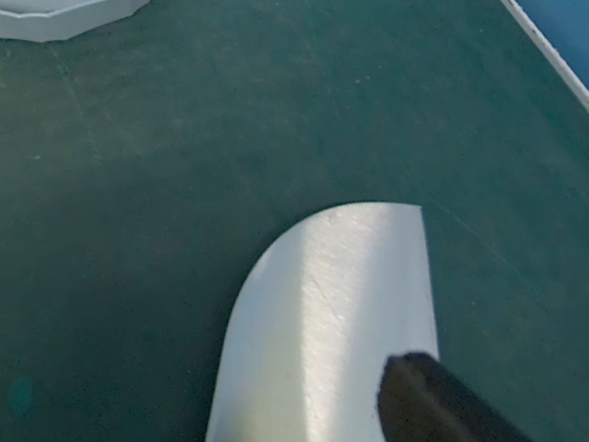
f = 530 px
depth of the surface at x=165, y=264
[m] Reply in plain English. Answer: The surface at x=165, y=264 has a depth from the camera of 0.183 m.
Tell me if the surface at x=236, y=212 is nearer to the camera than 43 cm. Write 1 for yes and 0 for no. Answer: 1
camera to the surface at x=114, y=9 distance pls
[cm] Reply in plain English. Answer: The range from the camera to the surface at x=114, y=9 is 20.4 cm.
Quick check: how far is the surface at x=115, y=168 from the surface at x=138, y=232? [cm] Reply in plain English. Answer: As the crow flies, the surface at x=115, y=168 to the surface at x=138, y=232 is 2.5 cm.
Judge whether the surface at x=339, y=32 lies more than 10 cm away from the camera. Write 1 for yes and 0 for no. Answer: 1
